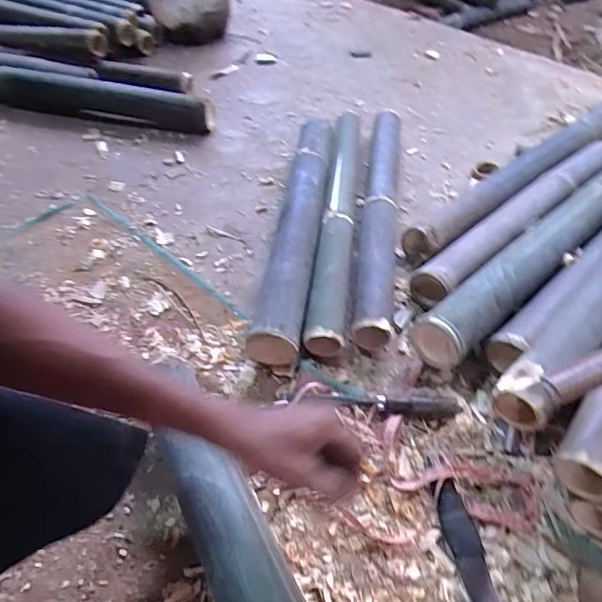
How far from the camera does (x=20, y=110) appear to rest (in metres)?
1.135

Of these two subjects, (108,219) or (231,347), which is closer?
(231,347)

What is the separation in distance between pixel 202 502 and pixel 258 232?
522mm

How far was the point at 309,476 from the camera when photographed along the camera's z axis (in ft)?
1.321

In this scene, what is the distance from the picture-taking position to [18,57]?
1203mm

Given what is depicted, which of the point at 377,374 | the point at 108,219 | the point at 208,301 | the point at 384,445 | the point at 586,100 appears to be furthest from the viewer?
the point at 586,100

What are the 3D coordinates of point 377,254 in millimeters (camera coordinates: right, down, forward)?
(125, -77, 792)

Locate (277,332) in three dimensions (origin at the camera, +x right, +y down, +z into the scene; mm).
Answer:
(-32, 43, 661)

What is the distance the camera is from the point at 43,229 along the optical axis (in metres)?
0.886

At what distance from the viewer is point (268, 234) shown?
2.926ft

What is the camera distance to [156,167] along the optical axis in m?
1.023

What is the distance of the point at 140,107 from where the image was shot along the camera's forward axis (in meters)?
1.103

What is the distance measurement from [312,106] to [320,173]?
1.144 ft

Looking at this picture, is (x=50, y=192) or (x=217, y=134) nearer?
(x=50, y=192)

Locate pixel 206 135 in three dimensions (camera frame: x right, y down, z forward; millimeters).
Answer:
(-217, -380, 1112)

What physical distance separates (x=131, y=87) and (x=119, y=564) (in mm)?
988

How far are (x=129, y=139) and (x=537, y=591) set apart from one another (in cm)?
110.2

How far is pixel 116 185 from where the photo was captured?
3.220 feet

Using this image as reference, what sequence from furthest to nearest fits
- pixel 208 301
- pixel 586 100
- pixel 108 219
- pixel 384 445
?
pixel 586 100, pixel 108 219, pixel 208 301, pixel 384 445

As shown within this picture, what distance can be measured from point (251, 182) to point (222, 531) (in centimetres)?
71.4

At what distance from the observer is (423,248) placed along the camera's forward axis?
845mm

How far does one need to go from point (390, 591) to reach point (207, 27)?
1421 millimetres

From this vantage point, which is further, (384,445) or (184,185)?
(184,185)
